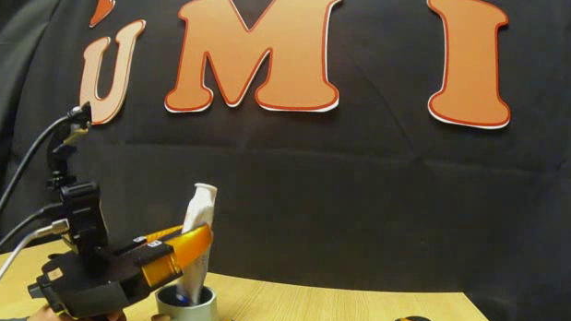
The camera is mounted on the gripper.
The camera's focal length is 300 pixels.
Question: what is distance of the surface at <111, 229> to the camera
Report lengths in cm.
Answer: 69.5 centimeters

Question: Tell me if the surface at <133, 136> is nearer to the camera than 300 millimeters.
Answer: No

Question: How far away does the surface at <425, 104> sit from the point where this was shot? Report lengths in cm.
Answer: 47.2 centimeters

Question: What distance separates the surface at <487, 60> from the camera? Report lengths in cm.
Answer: 42.8 centimeters

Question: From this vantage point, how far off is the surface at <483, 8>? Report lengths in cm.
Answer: 41.8 centimeters

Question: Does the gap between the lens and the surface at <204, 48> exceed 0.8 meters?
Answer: No

